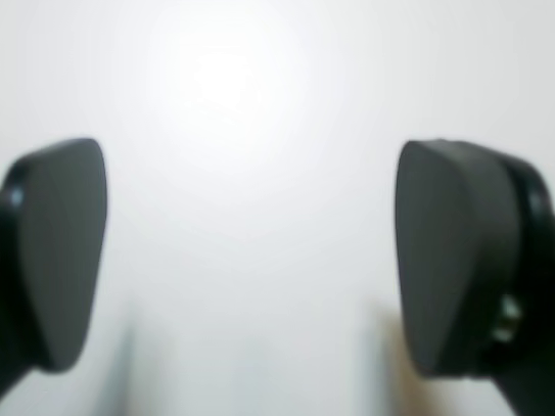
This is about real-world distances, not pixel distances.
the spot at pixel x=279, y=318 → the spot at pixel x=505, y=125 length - 93 millimetres
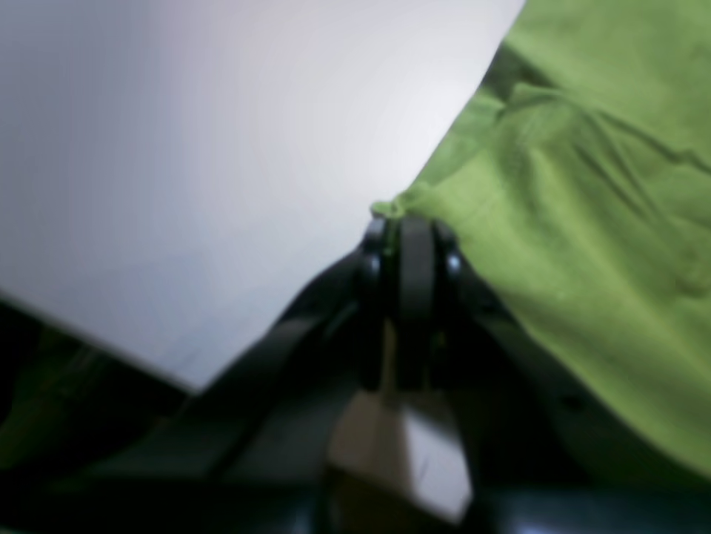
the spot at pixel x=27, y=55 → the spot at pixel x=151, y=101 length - 64 millimetres
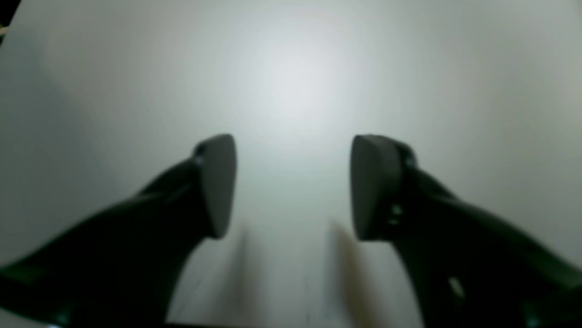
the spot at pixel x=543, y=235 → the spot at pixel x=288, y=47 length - 227 millimetres
